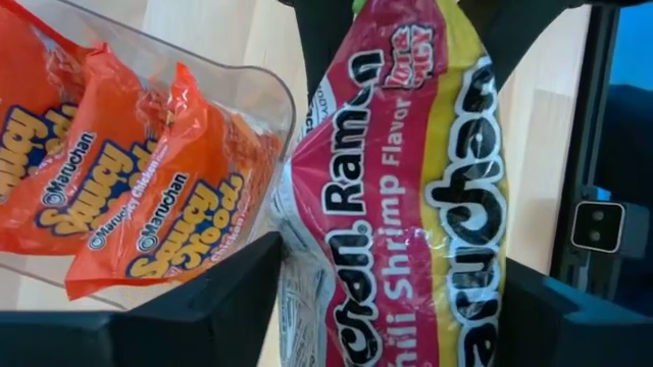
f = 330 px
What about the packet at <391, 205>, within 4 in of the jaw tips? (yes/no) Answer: yes
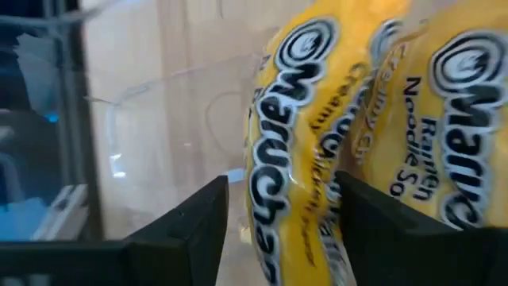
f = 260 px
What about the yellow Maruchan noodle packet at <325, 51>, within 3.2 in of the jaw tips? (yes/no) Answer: yes
